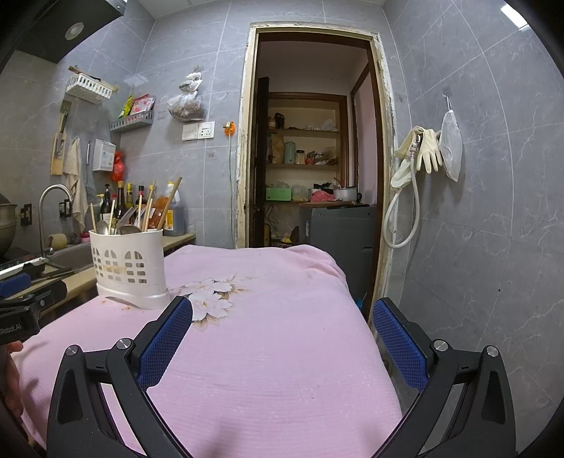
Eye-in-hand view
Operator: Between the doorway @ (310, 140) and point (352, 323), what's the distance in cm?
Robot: 223.4
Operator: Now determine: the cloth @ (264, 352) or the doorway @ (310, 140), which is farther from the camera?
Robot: doorway
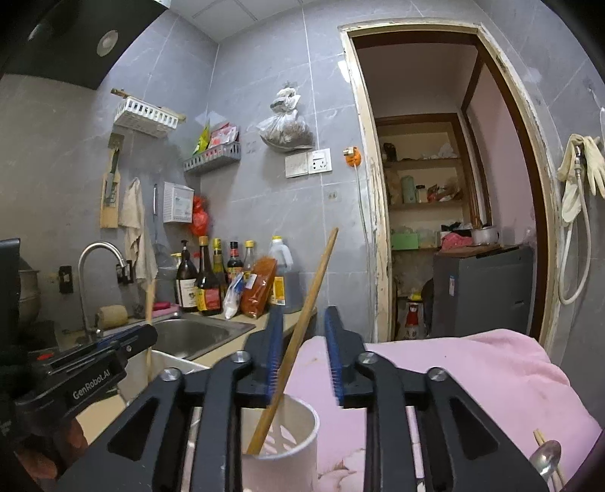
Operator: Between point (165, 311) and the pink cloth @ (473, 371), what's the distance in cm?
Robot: 87.5
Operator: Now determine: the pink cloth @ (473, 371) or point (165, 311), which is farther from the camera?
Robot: point (165, 311)
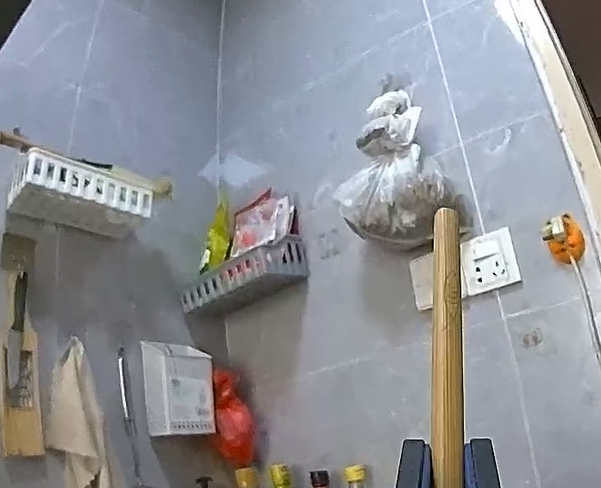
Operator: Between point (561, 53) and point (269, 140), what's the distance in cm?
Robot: 62.2
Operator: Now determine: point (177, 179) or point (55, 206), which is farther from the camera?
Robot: point (177, 179)
